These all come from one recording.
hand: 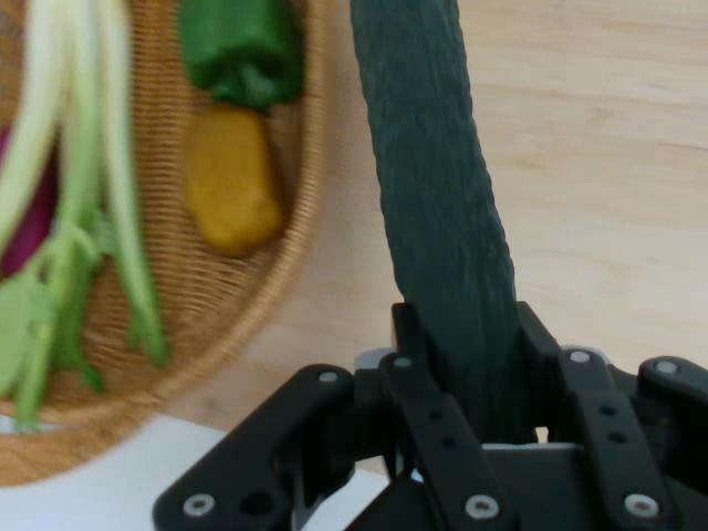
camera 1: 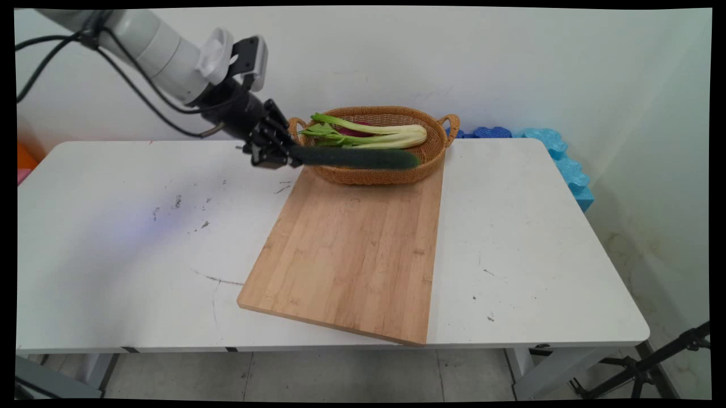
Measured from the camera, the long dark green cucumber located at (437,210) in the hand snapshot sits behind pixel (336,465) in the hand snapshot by 3.5 centimeters.
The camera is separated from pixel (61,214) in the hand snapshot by 38.7 centimeters.
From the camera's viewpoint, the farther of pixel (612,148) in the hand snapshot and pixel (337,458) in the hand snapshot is pixel (612,148) in the hand snapshot.
